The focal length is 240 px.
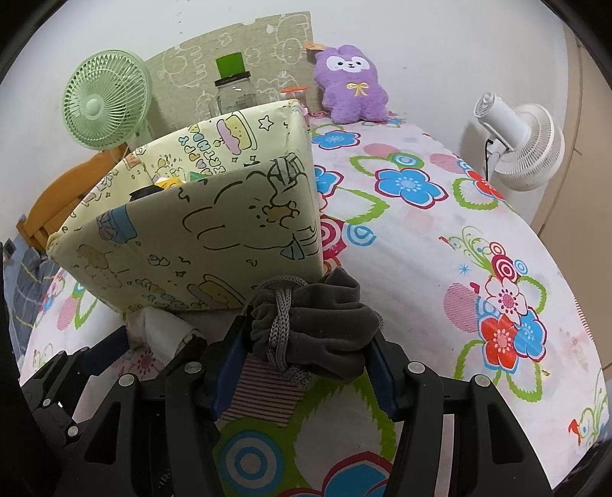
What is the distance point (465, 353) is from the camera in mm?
109

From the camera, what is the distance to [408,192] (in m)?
0.22

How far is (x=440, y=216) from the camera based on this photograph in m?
0.19

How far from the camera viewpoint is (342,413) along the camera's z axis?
104 millimetres

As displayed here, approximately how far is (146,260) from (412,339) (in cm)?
15.7

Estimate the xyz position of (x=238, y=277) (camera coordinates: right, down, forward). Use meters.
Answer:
(-0.035, 0.008, 0.122)

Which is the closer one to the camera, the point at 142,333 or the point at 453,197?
the point at 142,333

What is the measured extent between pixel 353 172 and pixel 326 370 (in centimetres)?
22.7

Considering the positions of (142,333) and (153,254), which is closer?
(153,254)

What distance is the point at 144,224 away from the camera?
88mm

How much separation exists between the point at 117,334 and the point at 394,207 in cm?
25.9

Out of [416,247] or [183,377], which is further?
[416,247]

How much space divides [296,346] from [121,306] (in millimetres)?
151

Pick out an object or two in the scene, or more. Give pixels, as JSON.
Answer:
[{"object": "knitted grey cord", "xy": [280, 325]}]

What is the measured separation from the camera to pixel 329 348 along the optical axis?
0.294 feet

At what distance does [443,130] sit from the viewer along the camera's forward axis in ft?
1.75

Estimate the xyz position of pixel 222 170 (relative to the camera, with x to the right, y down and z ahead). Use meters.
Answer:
(-0.083, -0.092, 0.215)

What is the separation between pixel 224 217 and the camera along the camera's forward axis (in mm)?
90
